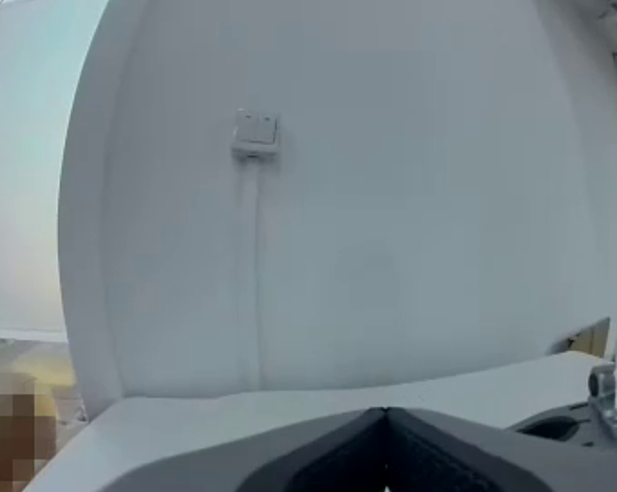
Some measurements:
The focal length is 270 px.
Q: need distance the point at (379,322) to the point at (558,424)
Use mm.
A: ~454 millimetres
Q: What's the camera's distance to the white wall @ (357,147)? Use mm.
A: ~565 millimetres
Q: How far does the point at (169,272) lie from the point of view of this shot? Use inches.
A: ~19.9 inches
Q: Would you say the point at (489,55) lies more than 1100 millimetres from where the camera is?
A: no
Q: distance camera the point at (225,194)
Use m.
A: ~0.524 metres
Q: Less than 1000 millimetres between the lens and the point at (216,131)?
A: yes
